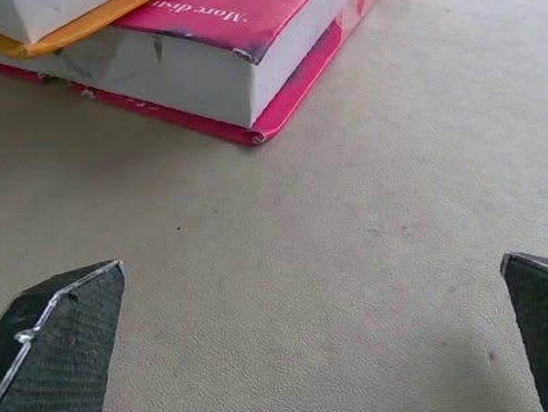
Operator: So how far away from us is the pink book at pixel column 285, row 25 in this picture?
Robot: About 145 mm
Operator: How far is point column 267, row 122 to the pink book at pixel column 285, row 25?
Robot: About 28 mm
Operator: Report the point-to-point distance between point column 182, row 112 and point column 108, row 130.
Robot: About 24 mm
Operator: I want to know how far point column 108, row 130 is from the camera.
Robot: About 162 mm
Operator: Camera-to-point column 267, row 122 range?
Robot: About 156 mm
